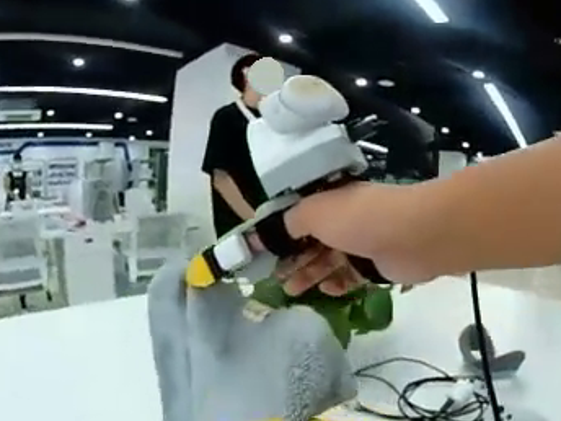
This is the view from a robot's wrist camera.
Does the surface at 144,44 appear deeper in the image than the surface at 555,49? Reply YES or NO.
YES.
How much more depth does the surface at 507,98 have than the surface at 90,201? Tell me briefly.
by 0.69 meters
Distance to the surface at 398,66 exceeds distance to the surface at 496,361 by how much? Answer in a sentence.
My estimate is 3.25 meters.
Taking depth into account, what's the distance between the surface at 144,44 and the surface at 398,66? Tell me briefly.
roughly 3.02 meters
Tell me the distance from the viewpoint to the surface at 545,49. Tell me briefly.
2.60 meters or so.
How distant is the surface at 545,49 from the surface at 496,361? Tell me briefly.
~3.76 meters
